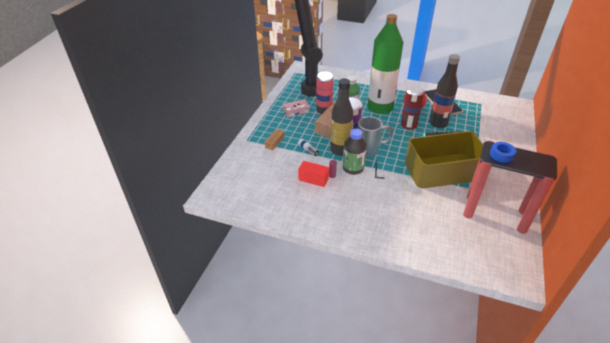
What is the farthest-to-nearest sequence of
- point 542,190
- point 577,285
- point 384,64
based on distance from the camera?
1. point 577,285
2. point 384,64
3. point 542,190

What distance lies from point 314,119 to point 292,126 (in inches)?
3.25

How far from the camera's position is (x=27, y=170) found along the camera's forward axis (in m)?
2.182

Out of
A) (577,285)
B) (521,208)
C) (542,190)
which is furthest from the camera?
(577,285)

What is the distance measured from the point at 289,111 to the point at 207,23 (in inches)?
14.64

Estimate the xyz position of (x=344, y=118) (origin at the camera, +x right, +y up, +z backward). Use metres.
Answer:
(0.107, 0.146, -1.185)

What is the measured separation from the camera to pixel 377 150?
4.159 ft

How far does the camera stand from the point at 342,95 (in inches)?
45.45

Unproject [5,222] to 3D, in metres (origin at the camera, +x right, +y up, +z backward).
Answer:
(-1.329, -0.225, -1.928)

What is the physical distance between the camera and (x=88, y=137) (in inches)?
93.77

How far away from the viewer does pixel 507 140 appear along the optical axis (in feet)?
4.344

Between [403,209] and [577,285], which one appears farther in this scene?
[577,285]

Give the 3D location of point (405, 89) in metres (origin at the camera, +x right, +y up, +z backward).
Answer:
(0.356, 0.291, -1.544)

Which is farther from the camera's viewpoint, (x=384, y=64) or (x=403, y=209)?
(x=384, y=64)

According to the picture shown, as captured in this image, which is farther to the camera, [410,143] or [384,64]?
[384,64]

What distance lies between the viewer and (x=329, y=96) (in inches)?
54.37

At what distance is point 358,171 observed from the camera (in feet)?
3.961

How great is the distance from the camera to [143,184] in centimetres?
122.0

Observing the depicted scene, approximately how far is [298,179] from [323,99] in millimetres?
322

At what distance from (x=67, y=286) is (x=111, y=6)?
3.902ft

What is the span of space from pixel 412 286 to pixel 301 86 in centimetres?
86.6

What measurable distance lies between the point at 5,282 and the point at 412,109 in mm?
1661

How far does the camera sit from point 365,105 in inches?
57.92
